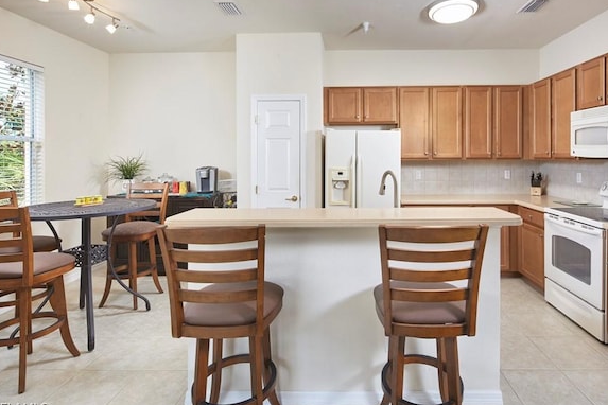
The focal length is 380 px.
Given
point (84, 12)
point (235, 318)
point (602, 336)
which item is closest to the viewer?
point (235, 318)

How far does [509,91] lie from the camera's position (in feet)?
14.2

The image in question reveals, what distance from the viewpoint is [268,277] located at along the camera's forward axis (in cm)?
202

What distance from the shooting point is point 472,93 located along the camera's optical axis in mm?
4351

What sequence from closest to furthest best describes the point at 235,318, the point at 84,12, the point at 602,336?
1. the point at 235,318
2. the point at 602,336
3. the point at 84,12

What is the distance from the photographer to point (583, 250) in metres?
2.82

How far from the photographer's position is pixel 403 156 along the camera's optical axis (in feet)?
14.6

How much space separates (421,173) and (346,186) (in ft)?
4.41

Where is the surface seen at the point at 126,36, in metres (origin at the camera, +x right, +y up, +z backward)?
(-1.92, 1.81, -4.13)

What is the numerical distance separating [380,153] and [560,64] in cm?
225

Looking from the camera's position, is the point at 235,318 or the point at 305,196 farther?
the point at 305,196

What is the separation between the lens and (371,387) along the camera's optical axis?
6.60ft

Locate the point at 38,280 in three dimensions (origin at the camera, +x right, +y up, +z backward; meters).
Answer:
(-1.56, -0.46, -2.28)

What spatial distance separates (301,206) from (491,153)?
2.33 metres

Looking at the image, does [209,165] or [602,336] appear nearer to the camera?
[602,336]

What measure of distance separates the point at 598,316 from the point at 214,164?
4.09 meters

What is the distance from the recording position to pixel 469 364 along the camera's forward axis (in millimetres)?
1960

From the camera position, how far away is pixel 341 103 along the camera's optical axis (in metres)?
4.52

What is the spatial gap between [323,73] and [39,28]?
2907mm

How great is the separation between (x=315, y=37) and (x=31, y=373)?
370 centimetres

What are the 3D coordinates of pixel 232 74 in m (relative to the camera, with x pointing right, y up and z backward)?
(-0.88, 1.59, -4.69)

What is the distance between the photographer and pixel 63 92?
13.5ft

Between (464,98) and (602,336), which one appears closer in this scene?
(602,336)
